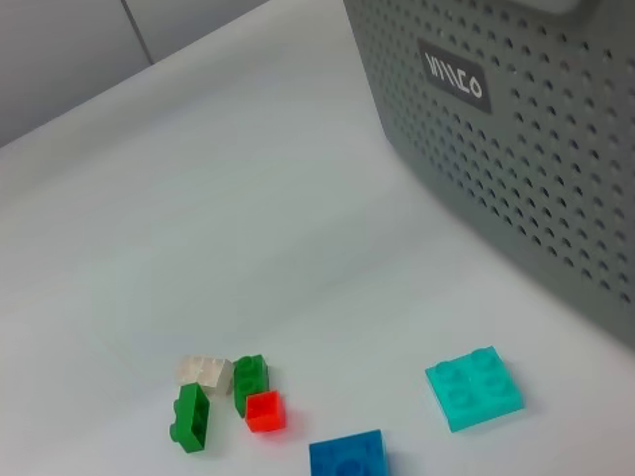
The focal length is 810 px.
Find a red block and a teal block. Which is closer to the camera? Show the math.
Red block: at (265, 408), depth ≈ 38.7 cm
Teal block: at (474, 387), depth ≈ 35.2 cm
Compare the depths: 35.2 < 38.7
Closer: teal block
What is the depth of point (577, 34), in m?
0.261
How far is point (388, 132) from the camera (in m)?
0.512
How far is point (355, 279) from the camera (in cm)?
44.8
